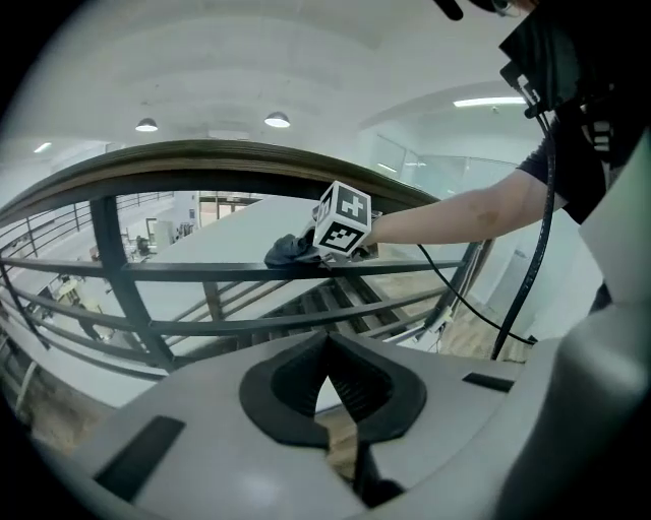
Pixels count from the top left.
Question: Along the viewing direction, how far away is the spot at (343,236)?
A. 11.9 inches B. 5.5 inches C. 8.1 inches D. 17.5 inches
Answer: C

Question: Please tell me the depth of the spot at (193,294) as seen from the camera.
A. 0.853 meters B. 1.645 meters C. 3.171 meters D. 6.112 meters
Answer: B

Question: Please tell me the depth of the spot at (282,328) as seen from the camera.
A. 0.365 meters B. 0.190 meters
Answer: A

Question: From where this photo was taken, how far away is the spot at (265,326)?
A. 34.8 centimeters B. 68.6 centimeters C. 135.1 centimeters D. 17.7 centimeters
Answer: A

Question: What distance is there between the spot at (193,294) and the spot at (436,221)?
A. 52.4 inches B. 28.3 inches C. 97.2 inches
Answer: C

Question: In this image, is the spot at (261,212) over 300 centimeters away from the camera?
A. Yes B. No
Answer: B

